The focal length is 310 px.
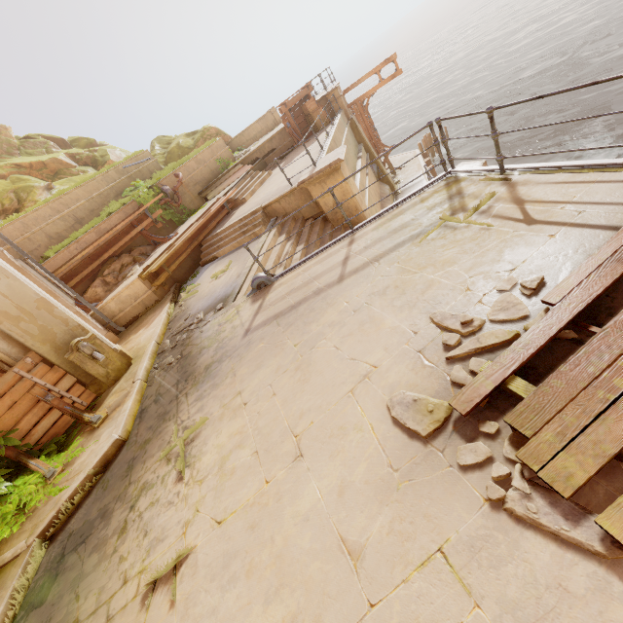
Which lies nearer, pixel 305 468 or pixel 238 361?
pixel 305 468

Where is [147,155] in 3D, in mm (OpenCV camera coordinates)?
(-8524, -8119, 16188)

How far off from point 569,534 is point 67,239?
14759 mm

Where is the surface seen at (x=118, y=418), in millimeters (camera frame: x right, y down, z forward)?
(-3584, 1977, 5777)

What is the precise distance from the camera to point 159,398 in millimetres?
5840

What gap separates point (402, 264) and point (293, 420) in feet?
8.91

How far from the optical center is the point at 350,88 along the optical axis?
18062mm

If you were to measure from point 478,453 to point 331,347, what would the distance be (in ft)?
7.12

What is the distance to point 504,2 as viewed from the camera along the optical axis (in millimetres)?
70250

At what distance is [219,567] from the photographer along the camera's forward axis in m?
2.81

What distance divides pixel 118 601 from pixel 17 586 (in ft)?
6.42

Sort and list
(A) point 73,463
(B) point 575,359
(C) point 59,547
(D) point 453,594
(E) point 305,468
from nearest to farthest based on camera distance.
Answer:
(D) point 453,594 < (B) point 575,359 < (E) point 305,468 < (C) point 59,547 < (A) point 73,463

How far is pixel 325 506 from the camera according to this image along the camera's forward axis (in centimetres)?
268

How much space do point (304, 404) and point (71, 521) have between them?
4.05 m

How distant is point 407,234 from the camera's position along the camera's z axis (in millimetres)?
5195

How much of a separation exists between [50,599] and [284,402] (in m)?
3.56

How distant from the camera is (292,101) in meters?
16.5

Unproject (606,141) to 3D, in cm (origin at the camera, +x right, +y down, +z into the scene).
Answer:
(1560, -897, 1645)

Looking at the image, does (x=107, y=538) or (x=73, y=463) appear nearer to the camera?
(x=107, y=538)

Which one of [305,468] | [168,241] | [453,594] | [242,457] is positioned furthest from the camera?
[168,241]

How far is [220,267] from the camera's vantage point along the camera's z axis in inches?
405

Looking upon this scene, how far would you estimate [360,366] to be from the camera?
3627 millimetres

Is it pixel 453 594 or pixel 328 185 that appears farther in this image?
pixel 328 185
